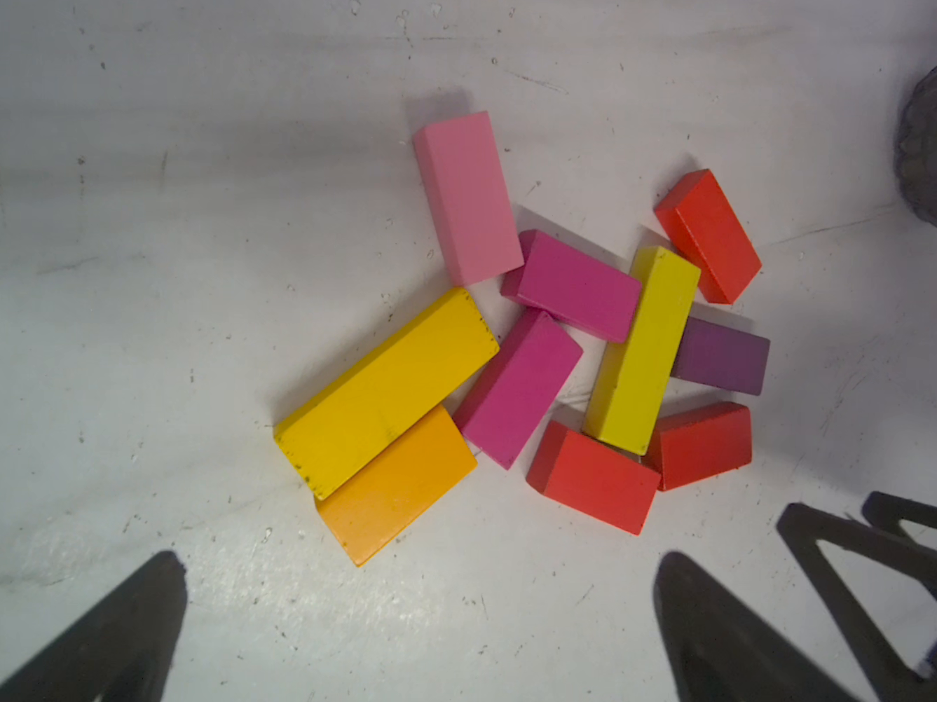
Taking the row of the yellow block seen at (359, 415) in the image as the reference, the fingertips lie below it.
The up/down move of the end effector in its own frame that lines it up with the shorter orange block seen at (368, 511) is 5.5 centimetres down.
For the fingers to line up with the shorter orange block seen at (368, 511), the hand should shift 2.2 centimetres to the left.
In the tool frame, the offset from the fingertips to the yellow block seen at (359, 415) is 2.5 centimetres to the left, 2.3 centimetres down and 7.8 centimetres forward.
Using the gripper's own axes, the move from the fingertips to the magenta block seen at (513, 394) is 3.6 centimetres to the right, 2.9 centimetres down and 9.8 centimetres forward.
